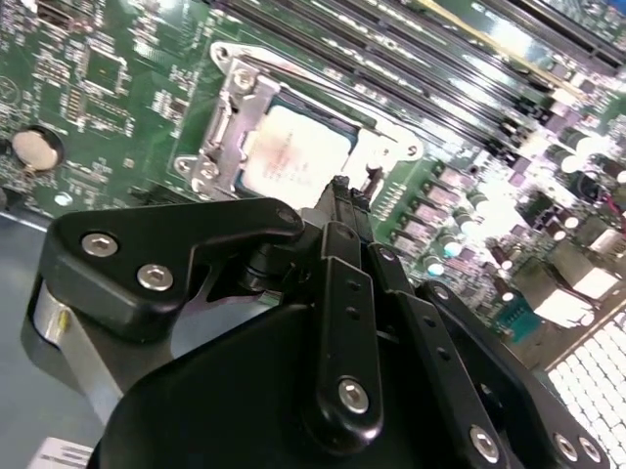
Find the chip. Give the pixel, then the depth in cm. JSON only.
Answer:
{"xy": [293, 157], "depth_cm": 17.7}

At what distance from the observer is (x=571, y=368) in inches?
7.48

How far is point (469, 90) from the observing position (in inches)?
6.48

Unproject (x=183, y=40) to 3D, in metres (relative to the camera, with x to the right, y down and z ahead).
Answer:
(-0.053, -0.080, 0.161)

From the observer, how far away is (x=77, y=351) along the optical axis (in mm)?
70

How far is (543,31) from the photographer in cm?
15.1

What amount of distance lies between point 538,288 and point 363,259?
12.5 cm

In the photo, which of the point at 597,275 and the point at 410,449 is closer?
the point at 410,449

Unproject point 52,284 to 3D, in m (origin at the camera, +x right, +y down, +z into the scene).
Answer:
(-0.047, 0.010, 0.070)

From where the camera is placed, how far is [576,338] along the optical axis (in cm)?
19.1

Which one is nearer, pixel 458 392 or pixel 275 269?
pixel 458 392

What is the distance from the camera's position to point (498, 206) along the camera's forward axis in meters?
0.194

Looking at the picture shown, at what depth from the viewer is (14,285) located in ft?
0.560

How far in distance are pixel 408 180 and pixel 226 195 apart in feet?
0.292

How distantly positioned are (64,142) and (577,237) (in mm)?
259

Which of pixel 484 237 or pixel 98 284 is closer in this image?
pixel 98 284

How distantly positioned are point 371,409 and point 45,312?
63 mm

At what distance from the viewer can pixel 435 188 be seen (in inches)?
7.20
